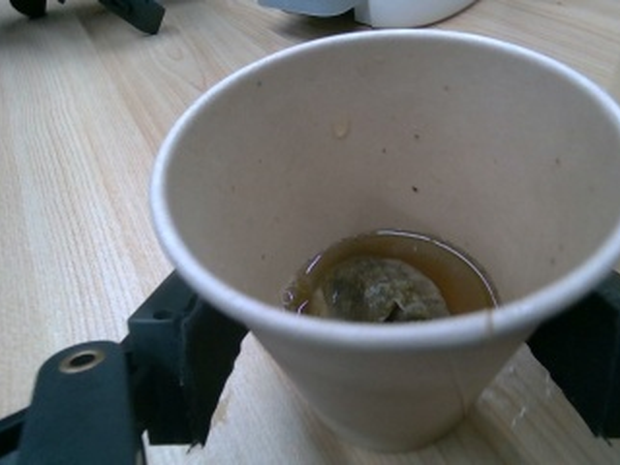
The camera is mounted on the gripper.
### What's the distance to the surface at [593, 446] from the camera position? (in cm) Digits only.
10.2

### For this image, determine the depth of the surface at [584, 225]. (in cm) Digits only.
6.5

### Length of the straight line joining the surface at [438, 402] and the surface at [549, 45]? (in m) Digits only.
0.244

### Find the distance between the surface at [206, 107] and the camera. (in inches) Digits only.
3.1

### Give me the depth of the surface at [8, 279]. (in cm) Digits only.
17.4

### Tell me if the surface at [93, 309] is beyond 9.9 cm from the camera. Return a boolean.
True

